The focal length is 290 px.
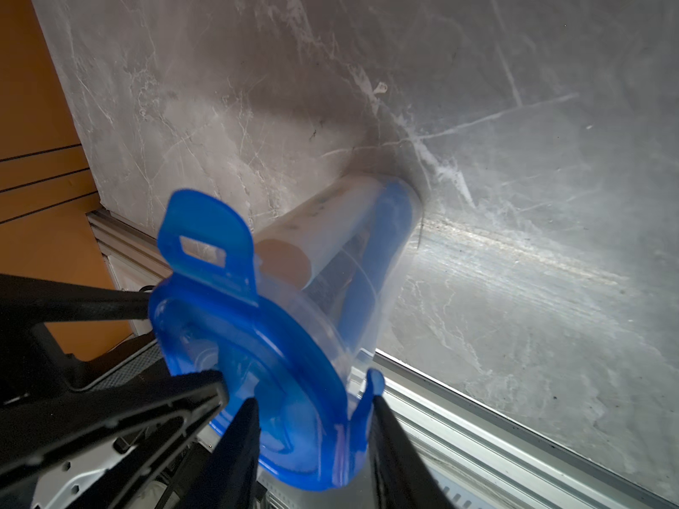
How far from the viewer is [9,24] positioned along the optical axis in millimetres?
296

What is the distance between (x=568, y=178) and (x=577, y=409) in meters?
0.150

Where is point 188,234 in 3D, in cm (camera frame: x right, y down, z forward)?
(-4.5, -0.6, 8.1)

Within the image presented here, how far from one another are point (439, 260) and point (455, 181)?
2.03 inches

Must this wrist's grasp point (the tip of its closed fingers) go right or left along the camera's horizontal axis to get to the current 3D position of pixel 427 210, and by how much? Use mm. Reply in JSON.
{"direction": "right", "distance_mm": 65}

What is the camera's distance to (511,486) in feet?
0.896

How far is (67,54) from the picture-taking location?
0.278 metres

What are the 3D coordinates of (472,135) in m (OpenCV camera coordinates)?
(0.071, -0.061, 0.161)

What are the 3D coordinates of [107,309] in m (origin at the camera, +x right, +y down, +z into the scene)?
(-0.091, 0.020, 0.104)

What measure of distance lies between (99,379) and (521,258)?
0.226 m

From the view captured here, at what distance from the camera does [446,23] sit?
14.4cm

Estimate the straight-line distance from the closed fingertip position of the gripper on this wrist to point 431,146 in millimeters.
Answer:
146

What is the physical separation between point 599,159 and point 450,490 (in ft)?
1.042

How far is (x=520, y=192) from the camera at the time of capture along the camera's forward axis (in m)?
0.164

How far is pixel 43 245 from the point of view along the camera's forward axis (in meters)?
0.394

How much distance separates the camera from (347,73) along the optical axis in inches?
6.79

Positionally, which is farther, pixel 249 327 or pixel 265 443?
pixel 265 443

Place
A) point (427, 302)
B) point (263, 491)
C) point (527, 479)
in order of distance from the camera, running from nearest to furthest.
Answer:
point (427, 302), point (527, 479), point (263, 491)

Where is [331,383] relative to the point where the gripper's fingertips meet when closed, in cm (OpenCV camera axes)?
(0.6, -1.2, -0.8)

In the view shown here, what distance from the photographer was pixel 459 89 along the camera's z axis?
0.154m

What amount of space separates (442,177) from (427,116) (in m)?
0.034

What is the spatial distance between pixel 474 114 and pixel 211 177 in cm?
22.3

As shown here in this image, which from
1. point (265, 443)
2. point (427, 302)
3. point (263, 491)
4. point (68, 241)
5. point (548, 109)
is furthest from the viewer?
point (263, 491)

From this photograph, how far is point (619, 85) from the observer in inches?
5.17

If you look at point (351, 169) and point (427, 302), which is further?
point (427, 302)

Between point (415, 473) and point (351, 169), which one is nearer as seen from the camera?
point (415, 473)

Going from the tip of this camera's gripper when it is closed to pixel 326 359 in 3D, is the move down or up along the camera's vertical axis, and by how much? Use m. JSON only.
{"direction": "up", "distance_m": 0.019}
